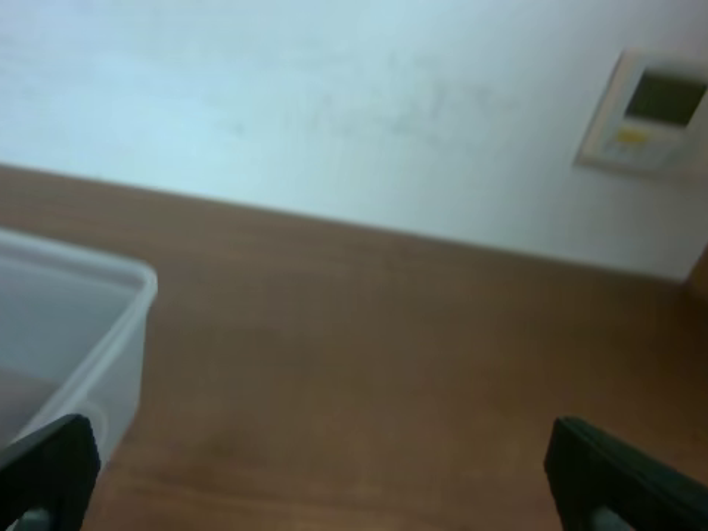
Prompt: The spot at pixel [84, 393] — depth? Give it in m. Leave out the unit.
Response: 0.189

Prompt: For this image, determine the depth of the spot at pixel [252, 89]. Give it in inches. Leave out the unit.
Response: 21.6

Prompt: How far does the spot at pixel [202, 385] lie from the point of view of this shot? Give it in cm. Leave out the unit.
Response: 33.1

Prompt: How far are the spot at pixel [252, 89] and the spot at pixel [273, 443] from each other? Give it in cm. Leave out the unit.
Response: 40.8

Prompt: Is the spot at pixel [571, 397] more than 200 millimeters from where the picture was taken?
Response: Yes.

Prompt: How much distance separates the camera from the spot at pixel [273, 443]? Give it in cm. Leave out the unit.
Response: 30.4

